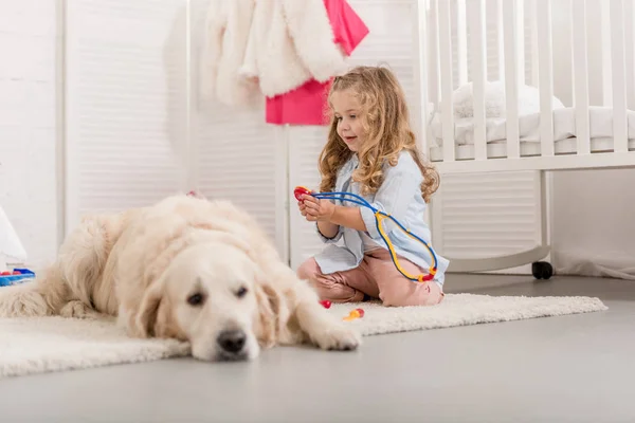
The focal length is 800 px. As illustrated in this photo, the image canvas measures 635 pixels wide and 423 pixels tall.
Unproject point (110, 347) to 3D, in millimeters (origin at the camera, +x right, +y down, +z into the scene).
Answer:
(-387, 254, 1486)

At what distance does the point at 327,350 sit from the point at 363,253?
949mm

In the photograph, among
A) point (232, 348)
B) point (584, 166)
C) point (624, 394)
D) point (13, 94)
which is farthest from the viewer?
point (13, 94)

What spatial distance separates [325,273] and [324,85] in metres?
1.54

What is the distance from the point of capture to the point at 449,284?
3174mm

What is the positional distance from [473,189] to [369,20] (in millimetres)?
982

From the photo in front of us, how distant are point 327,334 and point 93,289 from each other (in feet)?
2.61

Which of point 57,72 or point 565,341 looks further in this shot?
point 57,72

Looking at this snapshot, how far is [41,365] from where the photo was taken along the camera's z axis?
1388 millimetres

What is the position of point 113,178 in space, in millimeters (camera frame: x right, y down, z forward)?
(-1020, -167, 3980)

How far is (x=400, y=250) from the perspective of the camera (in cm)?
236

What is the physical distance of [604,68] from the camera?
11.7 ft

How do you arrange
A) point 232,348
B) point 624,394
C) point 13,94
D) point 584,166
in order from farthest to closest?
point 13,94 → point 584,166 → point 232,348 → point 624,394

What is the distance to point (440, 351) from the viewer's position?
1.56 meters

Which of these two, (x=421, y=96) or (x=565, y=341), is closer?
(x=565, y=341)

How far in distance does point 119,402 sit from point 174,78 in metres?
3.19

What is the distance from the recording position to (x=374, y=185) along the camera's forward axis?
2346 mm

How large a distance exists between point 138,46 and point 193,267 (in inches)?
110

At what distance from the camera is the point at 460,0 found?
314 cm

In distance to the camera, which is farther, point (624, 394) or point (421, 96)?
point (421, 96)

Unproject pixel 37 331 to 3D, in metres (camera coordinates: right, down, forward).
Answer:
(-0.62, 0.27, 1.76)

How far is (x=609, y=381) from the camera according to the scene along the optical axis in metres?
1.29

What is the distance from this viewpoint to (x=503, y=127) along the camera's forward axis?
280 cm
